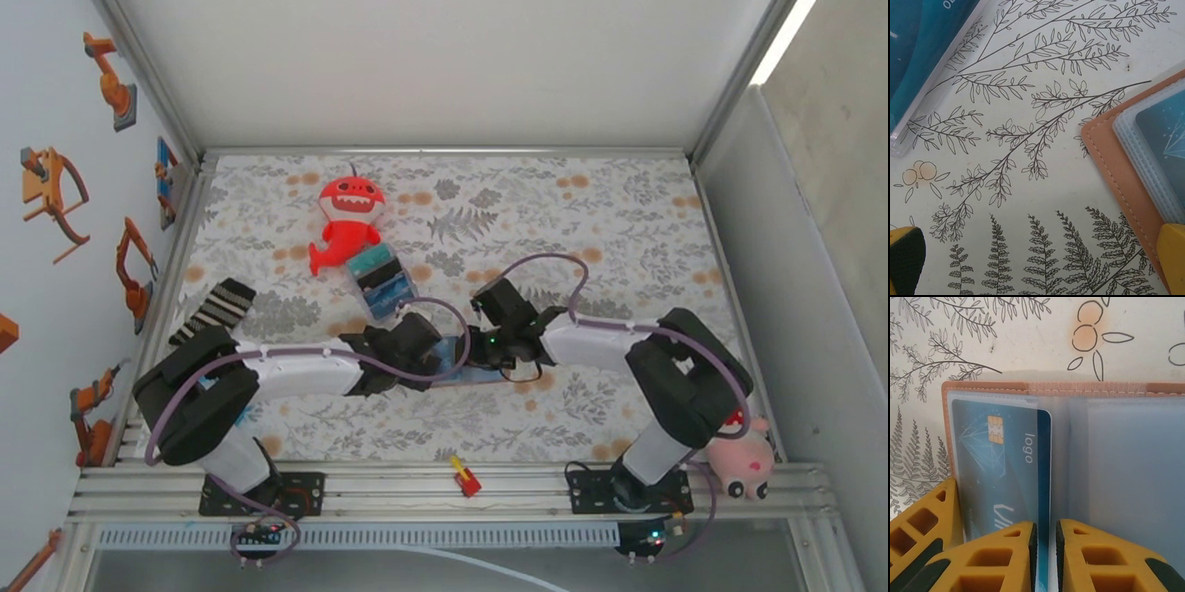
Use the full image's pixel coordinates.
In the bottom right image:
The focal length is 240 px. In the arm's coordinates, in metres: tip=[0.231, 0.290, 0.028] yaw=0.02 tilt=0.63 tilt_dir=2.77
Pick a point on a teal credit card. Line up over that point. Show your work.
Teal credit card: at (1001, 463)
Spot straight below the gripper: (1048, 530)
Offset right in the picture ≈ -0.022 m
Offset up in the picture ≈ 0.024 m
Picture right, in the arm's axes = (cos(yaw), sin(yaw)) = (cos(0.02), sin(0.02)) = (1.000, 0.020)
Picture up, in the arm's axes = (-sin(yaw), cos(yaw)) = (-0.020, 1.000)
Move = offset right · picture right + offset up · picture up = -0.022 · (1.000, 0.020) + 0.024 · (-0.020, 1.000) = (-0.022, 0.024) m
New position = tip + move = (0.231, 0.290) + (-0.022, 0.024) = (0.209, 0.314) m
Distance to move = √((-0.022)² + 0.024²) = 0.033 m
Lined up already (within 0.02 m)? 0.033 ≥ 0.02, so no
